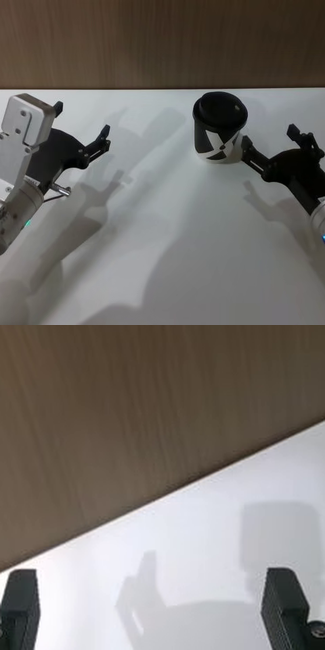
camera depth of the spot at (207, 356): 41.1cm
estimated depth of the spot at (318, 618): 29.7cm
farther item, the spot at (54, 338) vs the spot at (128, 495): The spot at (128, 495)
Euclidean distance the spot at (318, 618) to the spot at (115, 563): 13.3cm
